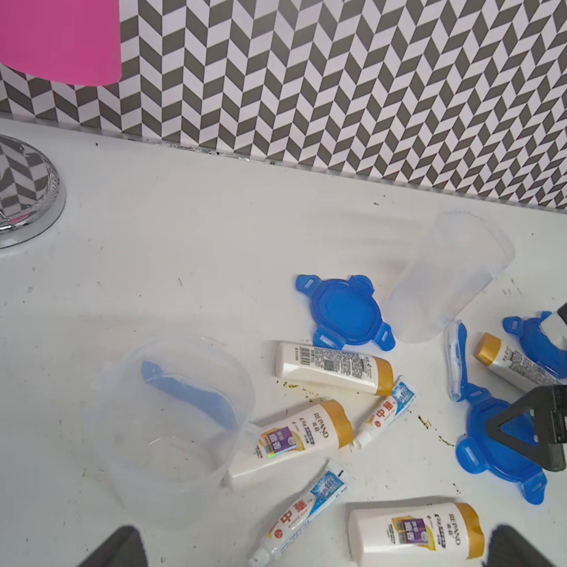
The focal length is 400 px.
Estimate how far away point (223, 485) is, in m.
0.329
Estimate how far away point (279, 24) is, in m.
0.483
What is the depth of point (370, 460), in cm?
38.0
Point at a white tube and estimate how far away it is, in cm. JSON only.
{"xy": [346, 369], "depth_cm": 39.7}
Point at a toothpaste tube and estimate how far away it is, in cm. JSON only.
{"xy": [393, 406], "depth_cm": 40.6}
